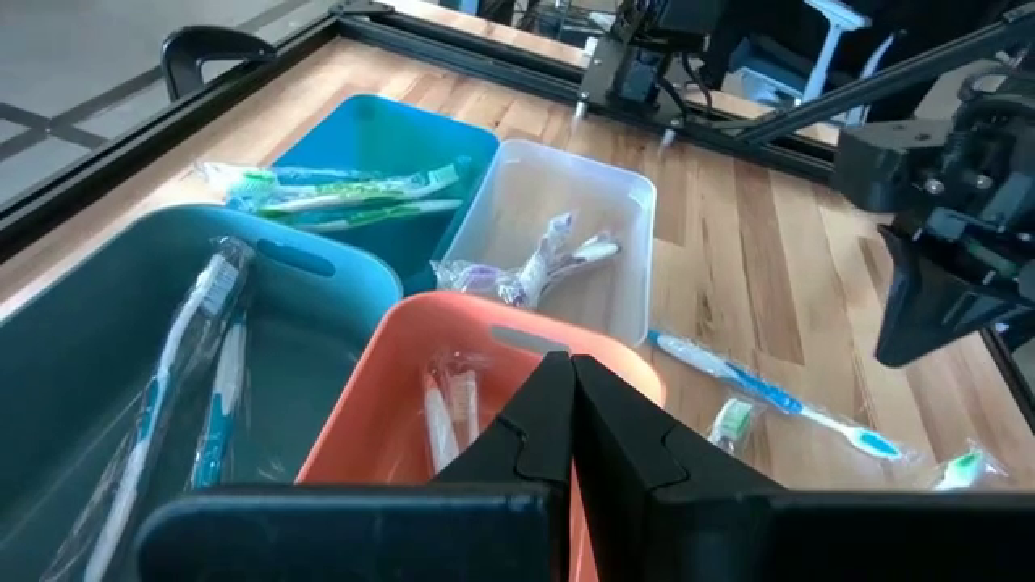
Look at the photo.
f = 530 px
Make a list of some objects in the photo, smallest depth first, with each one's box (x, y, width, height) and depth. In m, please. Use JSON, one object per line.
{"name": "dark teal plastic bin", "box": [0, 205, 401, 375], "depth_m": 0.248}
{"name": "orange plastic bin", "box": [298, 291, 368, 291], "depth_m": 0.260}
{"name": "blue toothbrush", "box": [191, 315, 55, 175], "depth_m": 0.283}
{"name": "green toothbrush", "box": [708, 398, 47, 56], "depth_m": 0.341}
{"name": "green toothbrush", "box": [932, 449, 56, 42], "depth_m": 0.345}
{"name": "green toothbrush", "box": [286, 200, 175, 33], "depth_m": 0.350}
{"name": "bright teal plastic bin", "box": [275, 95, 225, 199], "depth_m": 0.436}
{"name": "clear plastic bin", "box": [443, 139, 214, 207], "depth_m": 0.439}

